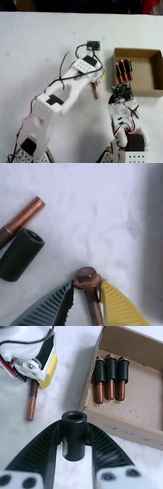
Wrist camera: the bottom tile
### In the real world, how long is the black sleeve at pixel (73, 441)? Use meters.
It's about 0.041 m long.

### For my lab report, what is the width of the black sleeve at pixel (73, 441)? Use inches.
That'd be about 0.8 in.

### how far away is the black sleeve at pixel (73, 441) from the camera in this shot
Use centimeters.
Maybe 11.8 cm.

